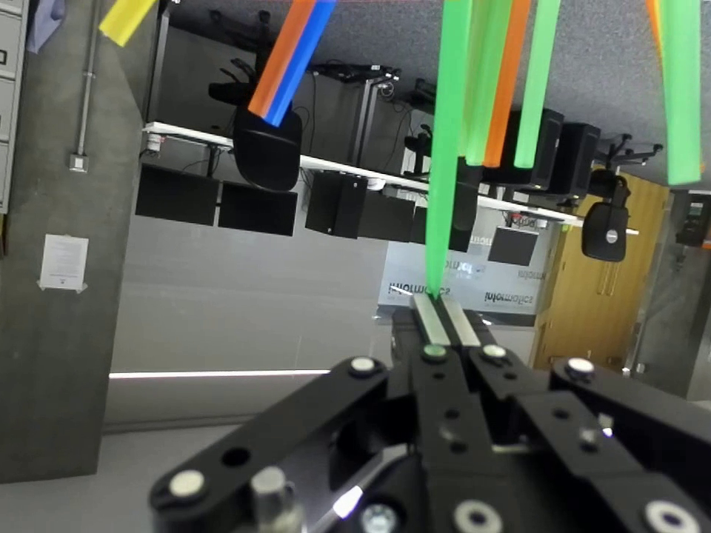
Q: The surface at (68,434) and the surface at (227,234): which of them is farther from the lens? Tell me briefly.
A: The surface at (227,234), by depth.
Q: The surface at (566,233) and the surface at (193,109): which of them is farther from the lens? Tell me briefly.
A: The surface at (566,233), by depth.
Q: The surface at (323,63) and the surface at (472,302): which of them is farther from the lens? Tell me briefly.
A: The surface at (472,302), by depth.
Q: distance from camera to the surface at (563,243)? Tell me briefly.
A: 5.38 meters or so.
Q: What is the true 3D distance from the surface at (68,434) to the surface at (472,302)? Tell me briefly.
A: About 3.65 meters, straight-line.
